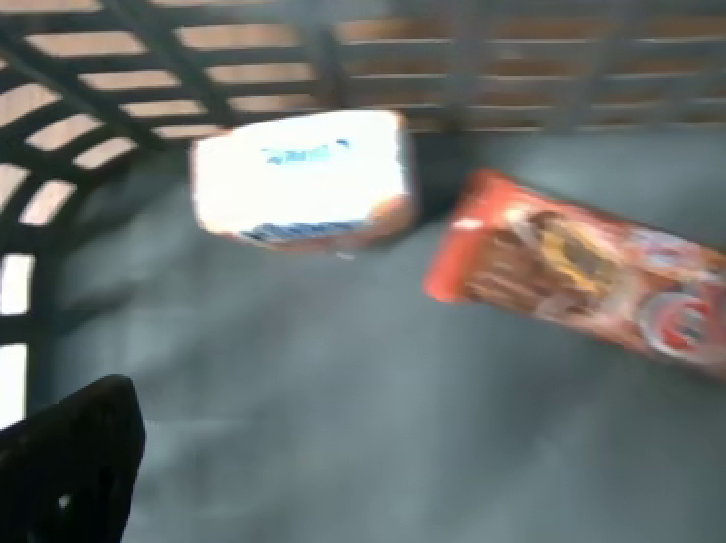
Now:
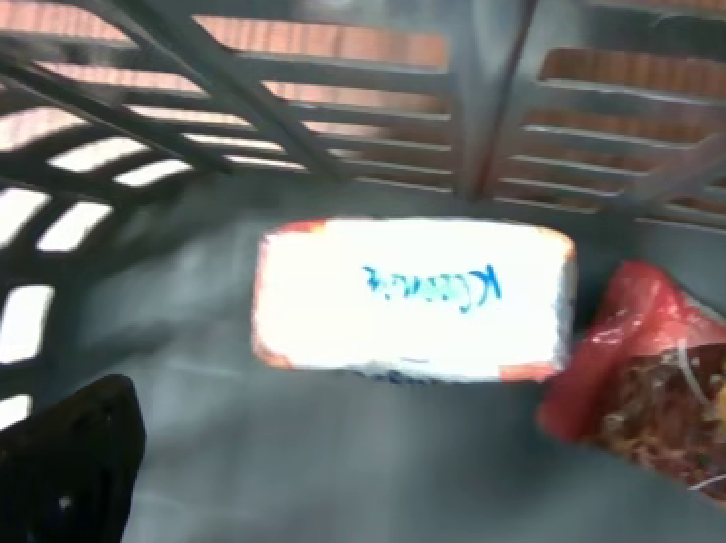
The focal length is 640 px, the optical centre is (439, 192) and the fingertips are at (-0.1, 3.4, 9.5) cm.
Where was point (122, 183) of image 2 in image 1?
[81, 164]
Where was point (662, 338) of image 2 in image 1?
[505, 215]
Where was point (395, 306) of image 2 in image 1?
[287, 171]
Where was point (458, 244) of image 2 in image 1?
[326, 131]
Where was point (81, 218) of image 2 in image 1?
[51, 196]
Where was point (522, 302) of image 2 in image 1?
[371, 154]
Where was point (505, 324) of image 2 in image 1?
[362, 169]
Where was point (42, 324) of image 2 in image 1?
[29, 286]
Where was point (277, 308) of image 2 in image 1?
[211, 190]
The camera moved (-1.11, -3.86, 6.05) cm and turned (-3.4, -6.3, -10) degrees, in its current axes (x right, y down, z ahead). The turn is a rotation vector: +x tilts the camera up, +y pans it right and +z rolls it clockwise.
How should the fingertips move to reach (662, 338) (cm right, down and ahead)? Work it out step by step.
In image 1: (505, 215)
Lens distortion: small
With the camera's turn undone = (505, 215) rotated by (3.4, 6.3, 10) degrees = (575, 195)
Parallax in y = 195 − 338 = -143 px
Pixels from centre = 195 − 192 = 3 px
Depth = (focal length × move down − pixels from centre × move ahead) ÷ parallax = (640 × (-3.86) − 3 × 6.05) ÷ (-143) = (-2470.4 − 18.15) ÷ (-143) = -2488.55 ÷ (-143) = 17.4 cm
Right of the camera = (x − centre x) × depth ÷ focal length = (662 − 439) × 17.4 ÷ 640 = 6.1 cm
Down from the camera = (y − centre y) × depth ÷ focal length = (338 − 192) × 17.4 ÷ 640 = 4.0 cm
From the fingertips = (right, down, depth) − fingertips = (6.1, 4.0, 17.4) − (-0.1, 3.4, 9.5) = (6.2, 0.6, 7.9) cm
If I closed now, would that point be between the fingertips? no
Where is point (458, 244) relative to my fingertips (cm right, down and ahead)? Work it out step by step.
In image 1: (326, 131)
Lens distortion: small
With the camera's turn undone = (326, 131) rotated by (3.4, 6.3, 10) degrees = (412, 81)
Parallax in y = 81 − 244 = -163 px
Pixels from centre = 81 − 192 = -111 px
Depth = (focal length × move down − pixels from centre × move ahead) ÷ parallax = (640 × (-3.86) − (-111) × 6.05) ÷ (-163) = (-2470.4 − (-671.55)) ÷ (-163) = -1798.85 ÷ (-163) = 11.0 cm
Right of the camera = (x − centre x) × depth ÷ focal length = (458 − 439) × 11.0 ÷ 640 = 0.3 cm
Down from the camera = (y − centre y) × depth ÷ focal length = (244 − 192) × 11.0 ÷ 640 = 0.9 cm
From the fingertips = (right, down, depth) − fingertips = (0.3, 0.9, 11.0) − (-0.1, 3.4, 9.5) = (0.4, -2.5, 1.5) cm
If I closed now, would that point be between the fingertips? no
